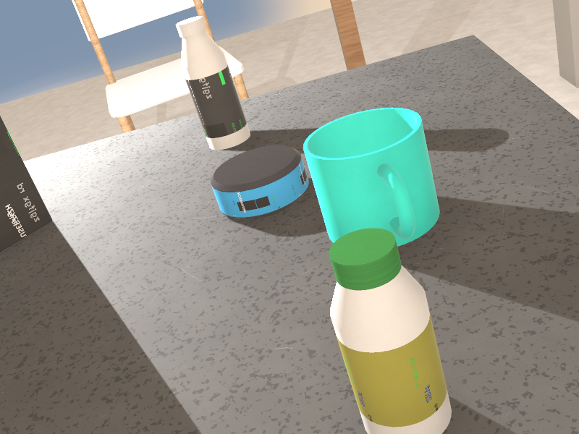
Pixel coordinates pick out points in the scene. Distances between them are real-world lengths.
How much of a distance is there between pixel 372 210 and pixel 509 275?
0.338ft

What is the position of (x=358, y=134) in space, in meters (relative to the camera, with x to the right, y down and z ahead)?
(0.055, -0.065, 0.533)

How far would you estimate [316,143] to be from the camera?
0.515 metres

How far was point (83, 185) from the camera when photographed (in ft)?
2.589

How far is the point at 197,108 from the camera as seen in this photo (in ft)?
2.469

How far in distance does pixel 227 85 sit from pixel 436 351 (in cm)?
49.3

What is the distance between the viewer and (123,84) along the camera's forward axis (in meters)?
2.305

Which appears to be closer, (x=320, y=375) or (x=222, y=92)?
(x=320, y=375)

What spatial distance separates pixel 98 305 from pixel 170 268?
6.3 cm

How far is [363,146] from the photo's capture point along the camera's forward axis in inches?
21.15

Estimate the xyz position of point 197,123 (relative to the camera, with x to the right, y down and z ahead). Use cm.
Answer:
(-12.1, -12.3, 88.0)

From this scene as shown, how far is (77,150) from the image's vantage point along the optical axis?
0.923 m

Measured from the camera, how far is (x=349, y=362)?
0.310 metres

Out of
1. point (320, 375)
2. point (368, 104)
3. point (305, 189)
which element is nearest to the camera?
point (320, 375)

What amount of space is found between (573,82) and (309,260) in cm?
219.9

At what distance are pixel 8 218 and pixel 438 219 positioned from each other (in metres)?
0.436

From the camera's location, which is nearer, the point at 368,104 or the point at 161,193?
the point at 161,193

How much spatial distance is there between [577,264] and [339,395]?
0.551 feet

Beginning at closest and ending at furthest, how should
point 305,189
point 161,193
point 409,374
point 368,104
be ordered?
point 409,374 → point 305,189 → point 161,193 → point 368,104

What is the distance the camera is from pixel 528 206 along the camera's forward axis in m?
0.481

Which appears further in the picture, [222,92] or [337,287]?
[222,92]

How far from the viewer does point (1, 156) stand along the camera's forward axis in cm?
66.9

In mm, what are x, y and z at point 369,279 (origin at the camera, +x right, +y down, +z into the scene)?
(34, 27, 287)
